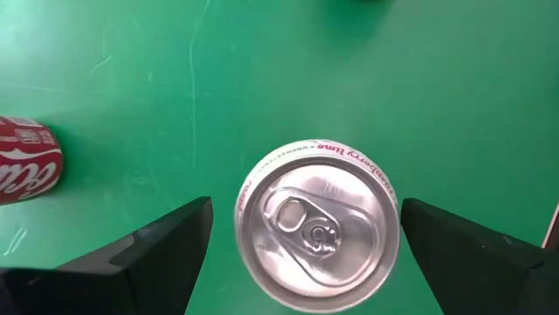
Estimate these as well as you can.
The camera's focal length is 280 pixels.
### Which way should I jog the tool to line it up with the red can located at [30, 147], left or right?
left

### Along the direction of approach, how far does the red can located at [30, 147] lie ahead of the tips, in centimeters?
9.3

